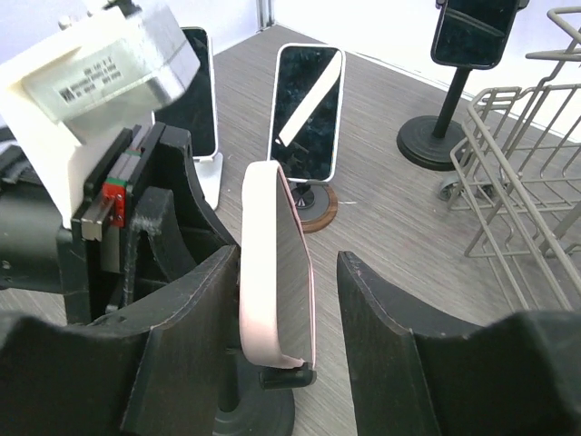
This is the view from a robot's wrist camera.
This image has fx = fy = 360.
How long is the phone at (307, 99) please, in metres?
0.149 m, roughly.
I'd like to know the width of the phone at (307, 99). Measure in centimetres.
About 7.5 cm across.
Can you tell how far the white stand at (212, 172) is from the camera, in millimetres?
It's about 491 mm away.
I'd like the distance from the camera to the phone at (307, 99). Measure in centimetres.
I'd say 38.6 cm.
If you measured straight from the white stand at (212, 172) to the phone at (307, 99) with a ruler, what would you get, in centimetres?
That's roughly 17.7 cm.
